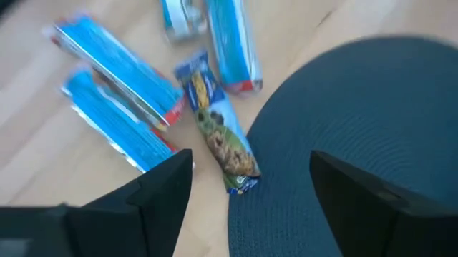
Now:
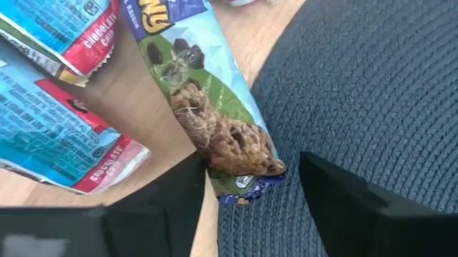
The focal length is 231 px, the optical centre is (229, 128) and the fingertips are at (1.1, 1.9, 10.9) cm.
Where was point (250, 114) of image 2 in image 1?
[244, 146]
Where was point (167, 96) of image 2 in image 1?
[205, 136]
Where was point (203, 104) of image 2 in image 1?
[222, 141]
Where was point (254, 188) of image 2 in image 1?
[246, 184]
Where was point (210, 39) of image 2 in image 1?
[227, 111]
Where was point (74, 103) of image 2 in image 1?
[163, 138]
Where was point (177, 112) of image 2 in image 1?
[210, 144]
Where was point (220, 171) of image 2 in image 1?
[229, 173]
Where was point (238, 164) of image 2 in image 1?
[237, 169]
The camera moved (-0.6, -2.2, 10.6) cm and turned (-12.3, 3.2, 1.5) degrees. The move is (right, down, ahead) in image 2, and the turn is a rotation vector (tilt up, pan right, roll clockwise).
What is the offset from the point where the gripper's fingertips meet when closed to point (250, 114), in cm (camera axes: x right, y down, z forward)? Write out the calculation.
Match in image 1: (244, 146)
Lens distortion: small, but the point shifts too little to triangulate reliably
Depth by eye ≈ 9.4 cm
Right of the camera = (x − centre x) × depth ÷ focal length = (250 − 229) × 9.4 ÷ 231 = 0.9 cm
Down from the camera = (y − centre y) × depth ÷ focal length = (114 − 128) × 9.4 ÷ 231 = -0.6 cm
From the fingertips = (right, down, depth) − fingertips = (0.9, -0.6, 9.4) − (1.1, 1.9, 10.9) = (-0.2, -2.5, -1.5) cm
If I closed now, would that point be between the fingertips? no
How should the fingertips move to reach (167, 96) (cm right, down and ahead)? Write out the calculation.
Match in image 1: (205, 136)
Lens distortion: small, but the point shifts too little to triangulate reliably
Depth by eye ≈ 9.8 cm
Right of the camera = (x − centre x) × depth ÷ focal length = (167 − 229) × 9.8 ÷ 231 = -2.6 cm
Down from the camera = (y − centre y) × depth ÷ focal length = (96 − 128) × 9.8 ÷ 231 = -1.4 cm
From the fingertips = (right, down, depth) − fingertips = (-2.6, -1.4, 9.8) − (1.1, 1.9, 10.9) = (-3.7, -3.3, -1.1) cm
If I closed now, would that point be between the fingertips? no
